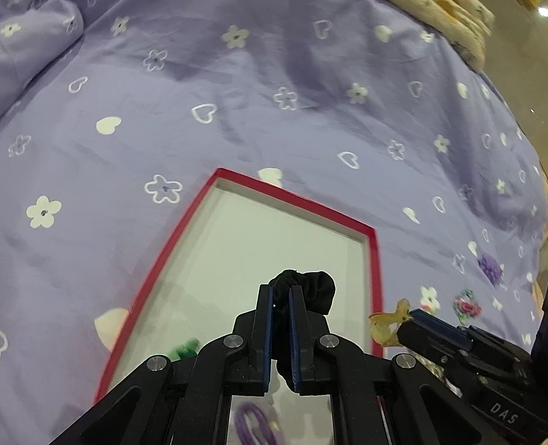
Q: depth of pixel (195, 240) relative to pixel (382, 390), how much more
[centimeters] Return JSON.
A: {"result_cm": 18.0}
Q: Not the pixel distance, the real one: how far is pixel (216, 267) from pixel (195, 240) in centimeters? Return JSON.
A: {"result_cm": 3.6}
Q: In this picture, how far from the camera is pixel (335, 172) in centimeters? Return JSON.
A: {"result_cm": 37.0}
